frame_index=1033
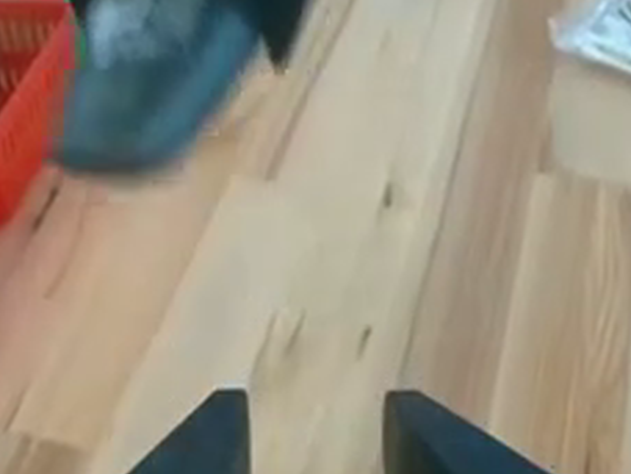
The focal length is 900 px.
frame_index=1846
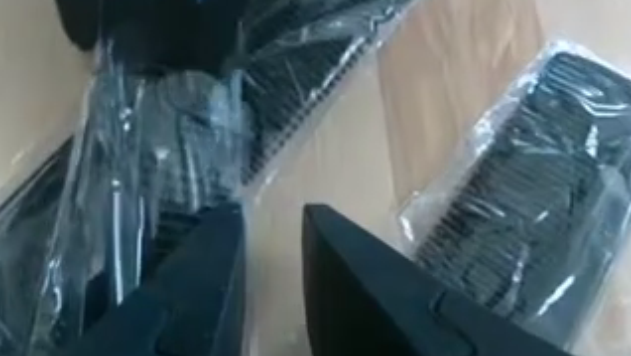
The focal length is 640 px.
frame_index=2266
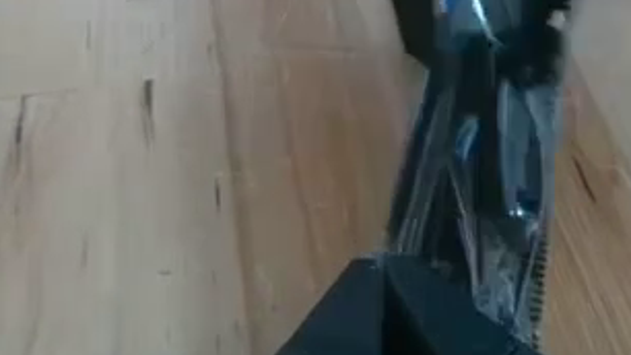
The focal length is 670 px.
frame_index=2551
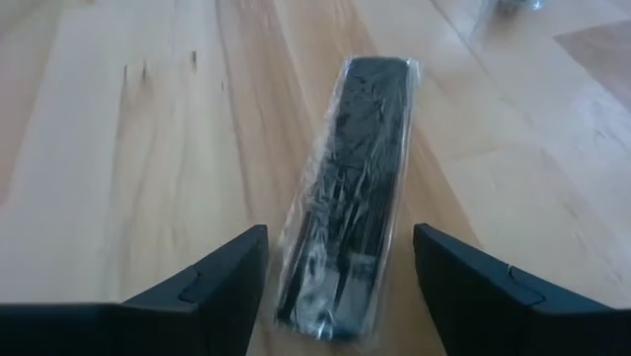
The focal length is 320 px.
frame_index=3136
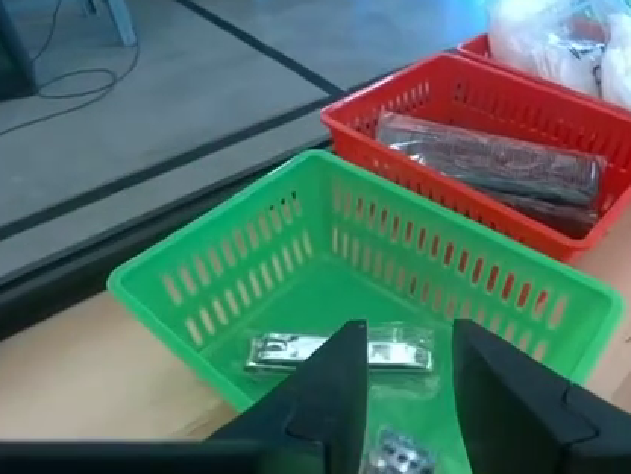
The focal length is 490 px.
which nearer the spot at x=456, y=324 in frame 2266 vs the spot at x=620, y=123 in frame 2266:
The spot at x=456, y=324 in frame 2266
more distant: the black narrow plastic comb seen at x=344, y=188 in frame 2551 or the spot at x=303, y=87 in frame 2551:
The spot at x=303, y=87 in frame 2551
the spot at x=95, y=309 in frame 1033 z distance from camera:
36cm
